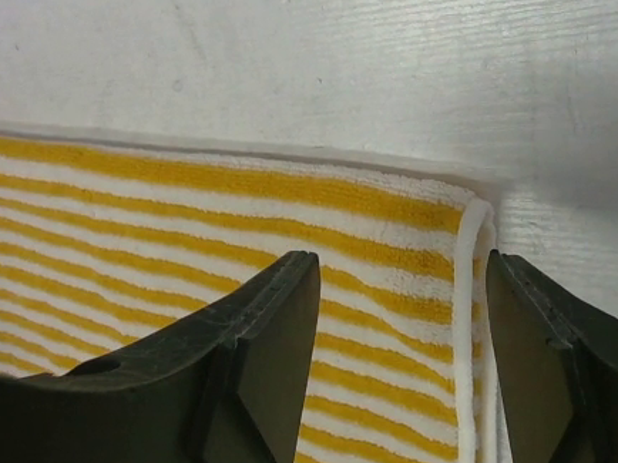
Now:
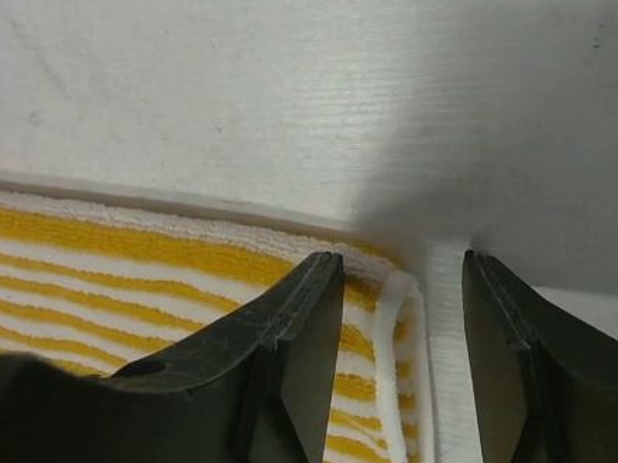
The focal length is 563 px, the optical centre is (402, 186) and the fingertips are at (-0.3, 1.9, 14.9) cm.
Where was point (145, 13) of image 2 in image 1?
out of view
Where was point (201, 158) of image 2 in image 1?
[303, 108]
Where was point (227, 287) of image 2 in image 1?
[328, 217]
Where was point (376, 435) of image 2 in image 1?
[447, 373]
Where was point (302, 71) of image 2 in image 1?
[389, 24]
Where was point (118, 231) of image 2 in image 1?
[244, 171]
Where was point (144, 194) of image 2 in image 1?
[253, 146]
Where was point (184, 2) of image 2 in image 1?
out of view
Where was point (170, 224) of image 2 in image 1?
[286, 165]
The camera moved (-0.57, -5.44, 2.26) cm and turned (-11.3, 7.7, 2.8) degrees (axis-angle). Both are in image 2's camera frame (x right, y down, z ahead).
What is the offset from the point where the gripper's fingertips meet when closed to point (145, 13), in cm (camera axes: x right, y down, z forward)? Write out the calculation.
In image 1: out of view, so can't triangulate
Estimated depth ≈ 13.9 cm
Right of the camera = (x − centre x) × depth / focal length = (145 − 402) × 13.9 / 563 = -6.3 cm
Down from the camera = (y − centre y) × depth / focal length = (13 − 186) × 13.9 / 563 = -4.3 cm
Offset = (right, down, depth) − fingertips = (-6.3, -4.3, 13.9) − (-0.3, 1.9, 14.9) = (-6.0, -6.2, -1.0) cm
If I closed now, would that point be between the fingertips? no
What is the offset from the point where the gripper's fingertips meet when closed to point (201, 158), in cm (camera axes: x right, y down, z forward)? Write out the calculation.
In image 1: (303, 108)
Lens distortion: small
Corrected for the turn = (303, 108) rotated by (11.3, -7.7, -2.8) degrees = (208, -8)
Shift in y = -8 − 158 = -166 px
Pixels from centre = -8 − 186 = -194 px
Depth = (focal length × move down − pixels from centre × move ahead) / shift = (563 × (-5.44) − (-194) × 2.26) / (-166) = (-3062.72 − (-438.44)) / (-166) = -2624.28 / (-166) = 15.8 cm
Right of the camera = (x − centre x) × depth / focal length = (201 − 402) × 15.8 / 563 = -5.6 cm
Down from the camera = (y − centre y) × depth / focal length = (158 − 186) × 15.8 / 563 = -0.8 cm
Offset = (right, down, depth) − fingertips = (-5.6, -0.8, 15.8) − (-0.3, 1.9, 14.9) = (-5.3, -2.7, 0.9) cm
If I closed now, would that point be between the fingertips? no
